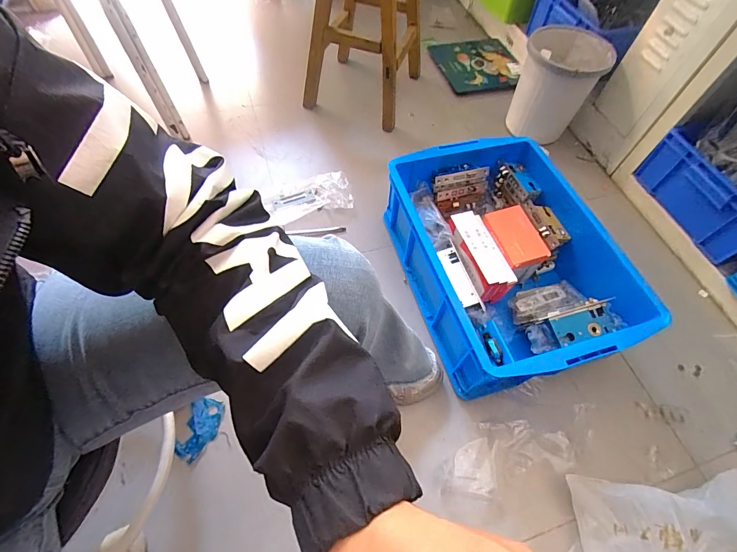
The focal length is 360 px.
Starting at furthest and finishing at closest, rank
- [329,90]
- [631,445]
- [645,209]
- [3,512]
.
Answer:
[329,90] > [645,209] > [631,445] > [3,512]

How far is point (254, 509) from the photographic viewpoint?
0.604 meters

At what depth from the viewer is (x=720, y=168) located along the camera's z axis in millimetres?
808

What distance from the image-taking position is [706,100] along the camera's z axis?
792 millimetres

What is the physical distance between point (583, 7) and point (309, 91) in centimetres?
81.5

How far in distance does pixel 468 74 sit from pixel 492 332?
93.9cm

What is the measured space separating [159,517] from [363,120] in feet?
3.398

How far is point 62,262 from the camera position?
198 millimetres

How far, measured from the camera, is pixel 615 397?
0.693 m

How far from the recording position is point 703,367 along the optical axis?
738 millimetres

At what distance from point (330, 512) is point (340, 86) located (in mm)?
1389

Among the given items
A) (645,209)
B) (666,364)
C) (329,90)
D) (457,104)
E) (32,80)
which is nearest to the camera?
(32,80)

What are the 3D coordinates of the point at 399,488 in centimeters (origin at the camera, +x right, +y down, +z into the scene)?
(1.4, 9.4, 16.0)

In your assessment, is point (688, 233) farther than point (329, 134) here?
No

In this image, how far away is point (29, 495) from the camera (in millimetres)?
284

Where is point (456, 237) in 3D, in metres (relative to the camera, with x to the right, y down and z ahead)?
(0.178, -0.078, 0.743)

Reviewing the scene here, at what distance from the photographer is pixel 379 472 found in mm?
162

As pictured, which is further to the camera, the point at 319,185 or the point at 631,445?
the point at 319,185

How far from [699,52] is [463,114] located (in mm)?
541

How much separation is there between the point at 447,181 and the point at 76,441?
2.347 ft

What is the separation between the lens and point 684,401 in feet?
2.308

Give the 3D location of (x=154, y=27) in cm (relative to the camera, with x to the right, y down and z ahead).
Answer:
(-60.3, -70.1, 102.5)

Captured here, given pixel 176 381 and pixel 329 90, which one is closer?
pixel 176 381
